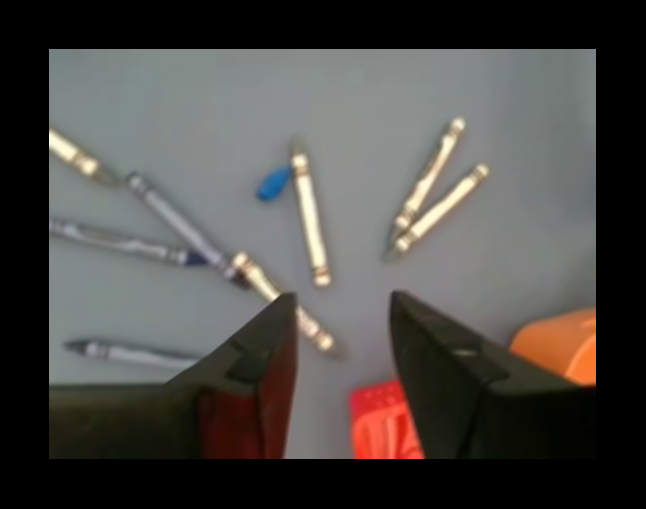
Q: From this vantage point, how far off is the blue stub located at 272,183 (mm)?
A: 213 mm
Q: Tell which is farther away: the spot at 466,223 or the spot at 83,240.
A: the spot at 466,223
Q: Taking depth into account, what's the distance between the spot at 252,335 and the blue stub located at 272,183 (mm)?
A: 148 mm
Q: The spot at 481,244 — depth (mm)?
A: 252 mm
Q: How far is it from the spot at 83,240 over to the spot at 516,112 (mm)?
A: 282 mm
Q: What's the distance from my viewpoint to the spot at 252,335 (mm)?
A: 77 mm
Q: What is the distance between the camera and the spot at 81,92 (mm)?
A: 197 mm
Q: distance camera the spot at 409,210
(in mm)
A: 233 mm
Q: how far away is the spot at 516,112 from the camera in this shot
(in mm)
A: 254 mm
